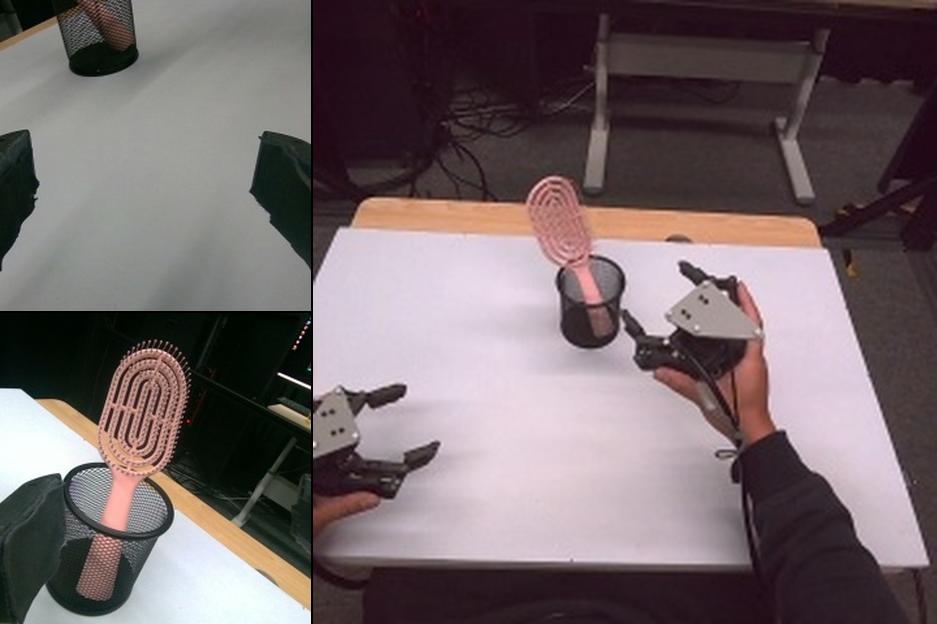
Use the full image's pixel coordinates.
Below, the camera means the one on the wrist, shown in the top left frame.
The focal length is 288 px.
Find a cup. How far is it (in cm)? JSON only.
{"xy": [100, 33], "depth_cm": 28.6}
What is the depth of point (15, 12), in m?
1.704
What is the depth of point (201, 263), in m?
0.145
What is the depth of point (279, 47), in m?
0.304
